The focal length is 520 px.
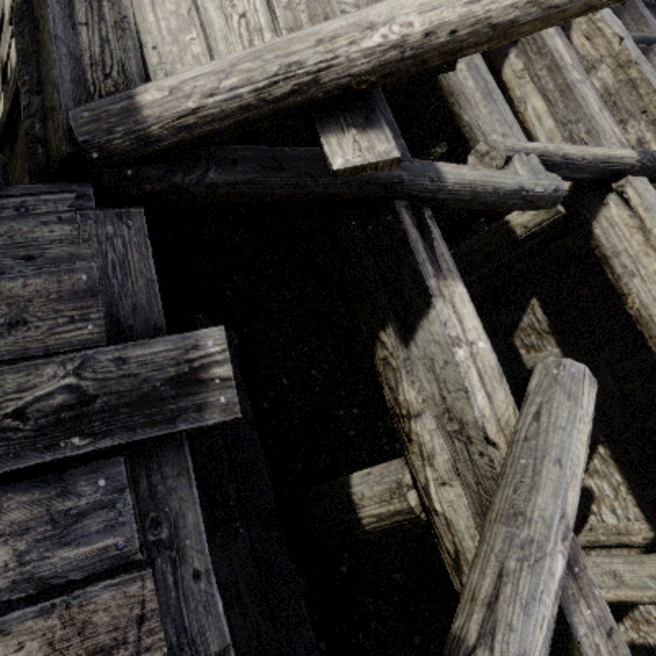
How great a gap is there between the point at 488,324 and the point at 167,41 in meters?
9.98

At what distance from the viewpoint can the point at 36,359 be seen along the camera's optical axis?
2457 mm

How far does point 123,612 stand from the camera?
2.28 m

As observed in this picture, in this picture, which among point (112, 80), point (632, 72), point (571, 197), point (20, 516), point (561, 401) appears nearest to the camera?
point (20, 516)

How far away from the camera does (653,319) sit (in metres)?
6.70

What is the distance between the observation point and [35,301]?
2.52 m

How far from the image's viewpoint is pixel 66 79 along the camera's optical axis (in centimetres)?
306

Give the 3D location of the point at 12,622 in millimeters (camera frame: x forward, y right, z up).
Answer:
(2114, -1291, -1187)

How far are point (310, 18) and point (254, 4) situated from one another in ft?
1.30

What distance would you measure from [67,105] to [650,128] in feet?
29.5

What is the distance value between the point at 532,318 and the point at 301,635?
305 inches

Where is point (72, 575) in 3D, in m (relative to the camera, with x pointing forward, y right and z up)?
(2.25, -1.11, -1.05)

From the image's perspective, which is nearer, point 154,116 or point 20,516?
point 20,516

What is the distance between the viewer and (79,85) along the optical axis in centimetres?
310

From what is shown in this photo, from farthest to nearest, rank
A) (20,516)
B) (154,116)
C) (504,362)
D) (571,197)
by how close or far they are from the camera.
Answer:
(504,362) > (571,197) > (154,116) > (20,516)

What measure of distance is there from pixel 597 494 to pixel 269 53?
34.1ft

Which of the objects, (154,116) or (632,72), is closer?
(154,116)

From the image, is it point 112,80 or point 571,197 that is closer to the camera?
point 112,80

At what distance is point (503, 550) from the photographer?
3.18 metres

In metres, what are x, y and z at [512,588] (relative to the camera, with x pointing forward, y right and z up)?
(3.01, 0.93, -1.32)

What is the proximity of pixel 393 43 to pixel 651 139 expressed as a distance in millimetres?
7548

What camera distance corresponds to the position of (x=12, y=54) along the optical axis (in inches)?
182

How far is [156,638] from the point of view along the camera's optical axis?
7.54 ft
